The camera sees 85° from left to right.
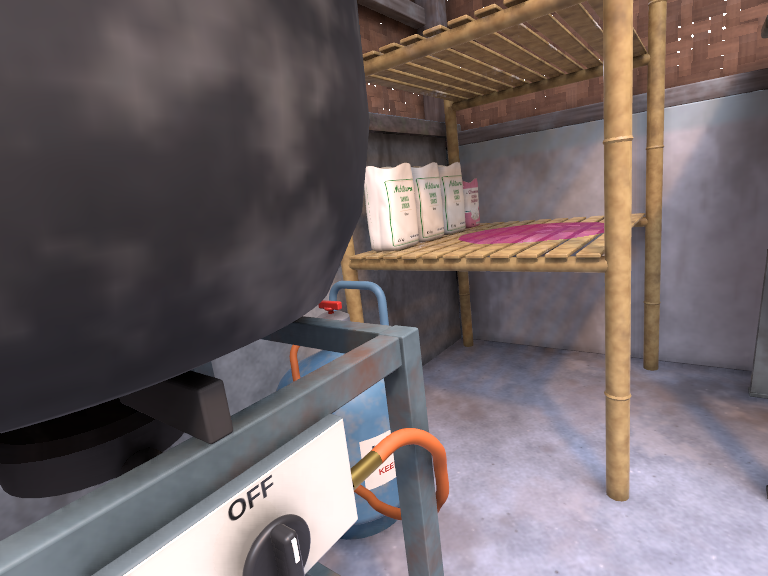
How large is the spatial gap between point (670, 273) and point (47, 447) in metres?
1.397

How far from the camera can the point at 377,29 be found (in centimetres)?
130.8

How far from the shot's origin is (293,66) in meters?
0.173

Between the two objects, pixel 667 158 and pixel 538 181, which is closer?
pixel 667 158

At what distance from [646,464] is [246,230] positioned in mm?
961

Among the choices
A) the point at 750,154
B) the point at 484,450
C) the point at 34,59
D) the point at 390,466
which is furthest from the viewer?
the point at 750,154

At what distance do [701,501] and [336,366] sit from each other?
0.800m

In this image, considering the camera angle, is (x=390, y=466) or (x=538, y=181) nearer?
(x=390, y=466)

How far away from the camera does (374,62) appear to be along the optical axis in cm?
84.0

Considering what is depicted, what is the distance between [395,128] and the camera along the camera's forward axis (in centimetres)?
122.6

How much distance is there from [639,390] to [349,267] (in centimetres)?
83.2

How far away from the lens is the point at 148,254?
0.143 meters

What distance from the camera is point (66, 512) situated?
0.559 ft

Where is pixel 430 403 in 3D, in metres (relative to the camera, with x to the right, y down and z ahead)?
(0.130, 0.324, 1.183)

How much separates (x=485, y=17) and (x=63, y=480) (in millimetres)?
809

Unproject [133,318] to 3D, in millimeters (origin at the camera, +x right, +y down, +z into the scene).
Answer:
(-90, 11, 152)

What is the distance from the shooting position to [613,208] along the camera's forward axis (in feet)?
2.133

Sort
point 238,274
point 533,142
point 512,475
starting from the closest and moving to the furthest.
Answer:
point 238,274
point 512,475
point 533,142

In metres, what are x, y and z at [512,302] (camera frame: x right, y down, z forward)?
(0.458, 0.052, 1.503)

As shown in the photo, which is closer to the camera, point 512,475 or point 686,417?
point 512,475

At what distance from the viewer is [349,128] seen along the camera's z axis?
8.89 inches

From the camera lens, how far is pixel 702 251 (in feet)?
3.759

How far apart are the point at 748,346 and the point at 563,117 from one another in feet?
2.684
